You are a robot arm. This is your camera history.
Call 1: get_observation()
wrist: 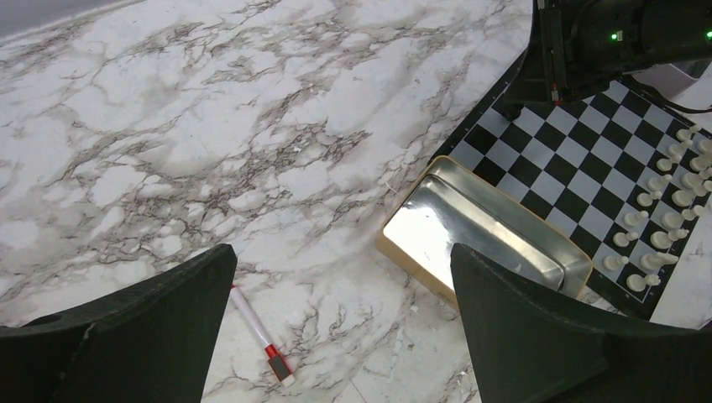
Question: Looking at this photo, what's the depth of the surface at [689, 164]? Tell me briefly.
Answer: 44.4 centimetres from the camera.

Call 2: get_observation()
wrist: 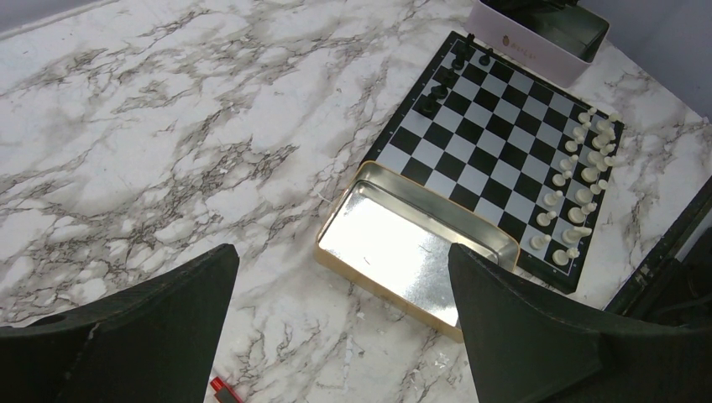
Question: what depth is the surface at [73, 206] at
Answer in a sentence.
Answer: It's about 37.6 centimetres away.

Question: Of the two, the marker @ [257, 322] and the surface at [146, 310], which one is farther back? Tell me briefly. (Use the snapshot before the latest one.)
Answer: The marker @ [257, 322], I'd say.

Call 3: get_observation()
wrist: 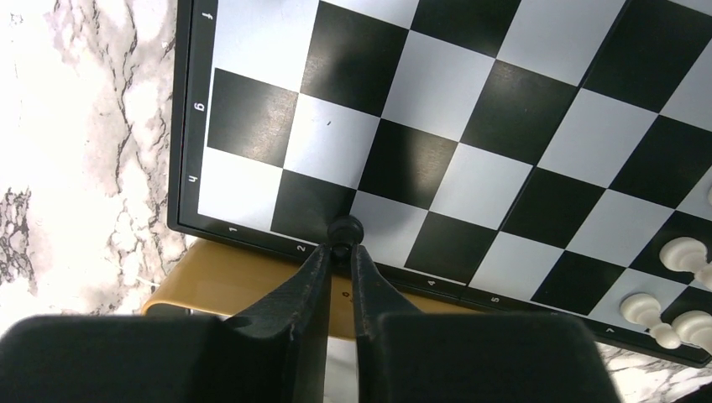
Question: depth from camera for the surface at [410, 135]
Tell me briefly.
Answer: Approximately 14.0 centimetres.

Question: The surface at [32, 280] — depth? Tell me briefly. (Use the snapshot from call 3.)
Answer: Around 20.6 centimetres.

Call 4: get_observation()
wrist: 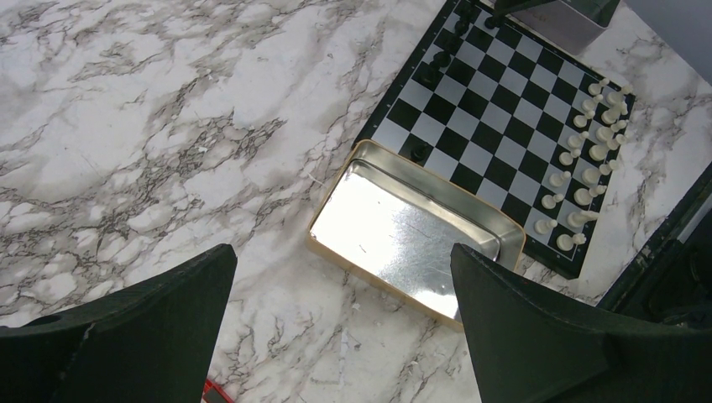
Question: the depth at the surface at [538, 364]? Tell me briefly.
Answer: Around 7.8 centimetres.

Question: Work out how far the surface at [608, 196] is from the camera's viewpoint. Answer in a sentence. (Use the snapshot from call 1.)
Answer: It's about 42.0 centimetres away.

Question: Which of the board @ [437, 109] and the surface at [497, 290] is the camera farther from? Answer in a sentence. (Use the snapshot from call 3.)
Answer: The more distant is the surface at [497, 290].

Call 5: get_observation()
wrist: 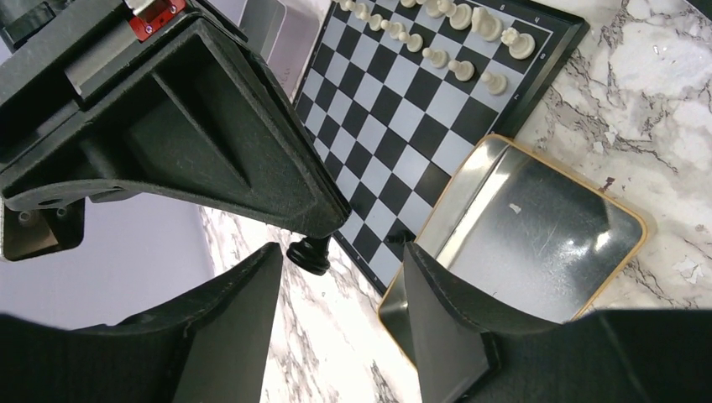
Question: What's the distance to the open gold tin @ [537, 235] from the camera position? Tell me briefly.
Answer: Estimated at 27.5 centimetres.

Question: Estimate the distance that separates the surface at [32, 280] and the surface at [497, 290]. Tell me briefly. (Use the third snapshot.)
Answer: Around 25.6 centimetres.

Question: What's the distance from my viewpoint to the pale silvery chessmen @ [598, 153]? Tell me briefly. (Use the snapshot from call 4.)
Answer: Roughly 43.6 centimetres from the viewpoint.

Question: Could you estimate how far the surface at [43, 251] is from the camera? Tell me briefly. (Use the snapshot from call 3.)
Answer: Depth: 19.7 centimetres.

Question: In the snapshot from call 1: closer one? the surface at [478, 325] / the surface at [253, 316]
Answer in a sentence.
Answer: The surface at [478, 325] is closest.

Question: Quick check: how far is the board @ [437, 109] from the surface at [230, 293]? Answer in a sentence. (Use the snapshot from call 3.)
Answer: I get 11.0 centimetres.

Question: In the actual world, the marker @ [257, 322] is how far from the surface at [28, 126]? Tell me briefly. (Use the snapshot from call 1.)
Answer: Just about 35.3 centimetres.

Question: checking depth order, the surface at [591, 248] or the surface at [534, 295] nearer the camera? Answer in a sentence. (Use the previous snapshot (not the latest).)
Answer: The surface at [534, 295] is nearer.

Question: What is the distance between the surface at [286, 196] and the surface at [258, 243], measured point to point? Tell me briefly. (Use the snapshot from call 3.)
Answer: Estimated: 2.9 centimetres.

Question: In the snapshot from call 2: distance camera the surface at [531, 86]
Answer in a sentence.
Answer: It's 52.0 centimetres away.

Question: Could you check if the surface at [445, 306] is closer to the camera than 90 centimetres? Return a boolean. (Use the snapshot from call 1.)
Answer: True

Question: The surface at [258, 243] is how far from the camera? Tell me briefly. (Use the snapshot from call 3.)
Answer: Roughly 16.8 centimetres.

